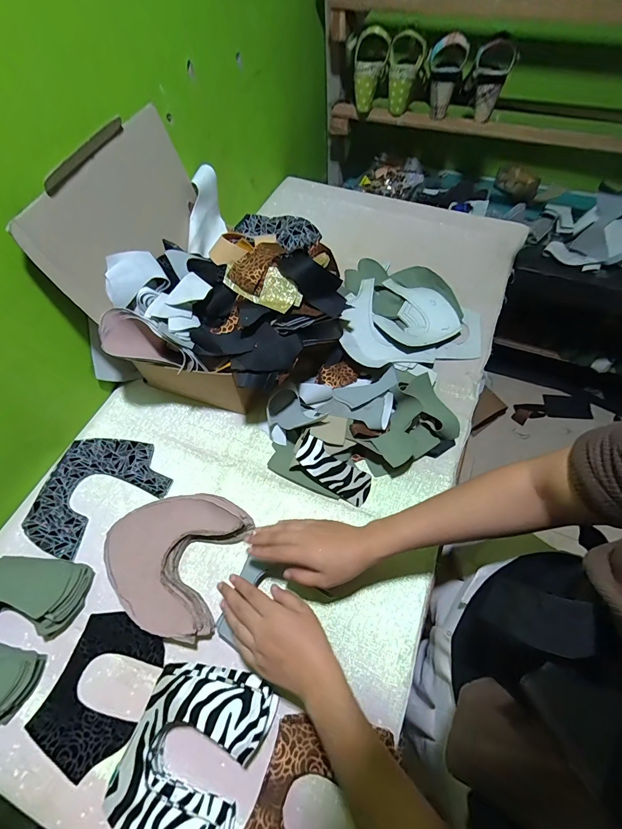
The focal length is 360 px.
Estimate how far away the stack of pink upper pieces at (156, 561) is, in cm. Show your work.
Edges: (109, 529), (252, 529)
True size ≈ 19.7 cm
Apparent size = 252 - 109 = 143 px
Depth = focal length · true size / apparent size = 360 · 19.7 / 143 = 49.6 cm
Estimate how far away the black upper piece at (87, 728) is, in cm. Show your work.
Edges: (139, 628), (57, 767)
True size ≈ 19.8 cm
Apparent size = √((139 - 57)² + (767 - 628)²) = 161 px
Depth = focal length · true size / apparent size = 360 · 19.8 / 161 = 44.3 cm
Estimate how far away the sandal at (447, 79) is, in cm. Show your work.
Edges: (460, 32), (432, 118)
True size ≈ 20.6 cm
Apparent size = √((460 - 432)² + (118 - 32)²) = 90 px
Depth = focal length · true size / apparent size = 360 · 20.6 / 90 = 82.4 cm
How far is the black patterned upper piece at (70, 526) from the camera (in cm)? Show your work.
Edges: (24, 534), (152, 444)
True size ≈ 24.3 cm
Apparent size = √((152 - 24)² + (534 - 444)²) = 156 px
Depth = focal length · true size / apparent size = 360 · 24.3 / 156 = 56.1 cm
